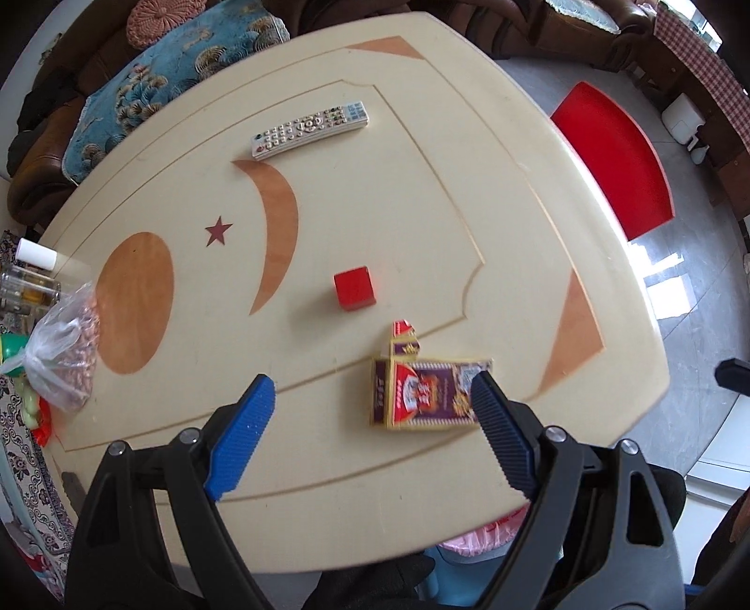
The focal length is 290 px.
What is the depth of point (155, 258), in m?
0.29
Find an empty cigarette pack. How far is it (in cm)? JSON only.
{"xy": [424, 392], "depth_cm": 22.4}
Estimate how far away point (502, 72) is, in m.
0.31
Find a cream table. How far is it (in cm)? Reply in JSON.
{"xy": [422, 211], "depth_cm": 27.5}
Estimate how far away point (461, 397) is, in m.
0.22
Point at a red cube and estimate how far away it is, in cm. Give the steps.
Pixel: (355, 287)
Endpoints: (349, 270), (359, 308)
Apparent size = sqrt((359 - 349)**2 + (308 - 270)**2) = 39 px
Actual size ~ 3.3 cm
Depth = focal length * actual size / apparent size = 290 * 3.3 / 39 = 24.5 cm
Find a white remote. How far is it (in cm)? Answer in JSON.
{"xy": [310, 129], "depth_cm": 28.2}
